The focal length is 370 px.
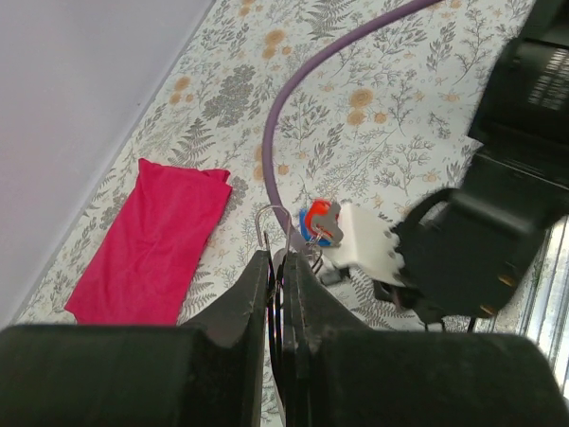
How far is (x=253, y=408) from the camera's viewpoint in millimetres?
64

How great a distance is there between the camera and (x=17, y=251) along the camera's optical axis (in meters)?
0.681

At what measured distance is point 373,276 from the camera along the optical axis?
0.274 m

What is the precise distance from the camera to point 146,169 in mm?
680

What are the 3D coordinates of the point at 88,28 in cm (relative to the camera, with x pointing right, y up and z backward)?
(-37.0, 34.9, -68.7)

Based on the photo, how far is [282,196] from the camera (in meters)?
0.581

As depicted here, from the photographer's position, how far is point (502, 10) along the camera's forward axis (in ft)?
1.906

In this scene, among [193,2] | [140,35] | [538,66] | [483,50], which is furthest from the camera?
[193,2]

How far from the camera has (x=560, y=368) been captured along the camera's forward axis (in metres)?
0.373

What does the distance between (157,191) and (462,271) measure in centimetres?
58.1

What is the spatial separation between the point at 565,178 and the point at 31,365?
22.2 centimetres

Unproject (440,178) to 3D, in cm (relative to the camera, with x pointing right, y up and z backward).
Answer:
(21.4, 4.8, -50.2)

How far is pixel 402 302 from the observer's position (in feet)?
0.905

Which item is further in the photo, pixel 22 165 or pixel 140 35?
pixel 140 35

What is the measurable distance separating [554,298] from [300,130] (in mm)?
421

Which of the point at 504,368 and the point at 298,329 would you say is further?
the point at 298,329

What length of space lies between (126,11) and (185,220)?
1.535 ft

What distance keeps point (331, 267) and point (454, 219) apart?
0.393ft

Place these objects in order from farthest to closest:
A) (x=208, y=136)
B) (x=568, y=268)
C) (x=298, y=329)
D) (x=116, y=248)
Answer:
1. (x=208, y=136)
2. (x=116, y=248)
3. (x=568, y=268)
4. (x=298, y=329)

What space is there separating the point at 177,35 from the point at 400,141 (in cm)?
61.0

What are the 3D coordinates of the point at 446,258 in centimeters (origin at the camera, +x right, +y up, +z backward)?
(8.1, -2.3, -18.2)

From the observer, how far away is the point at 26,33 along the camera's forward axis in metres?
0.604
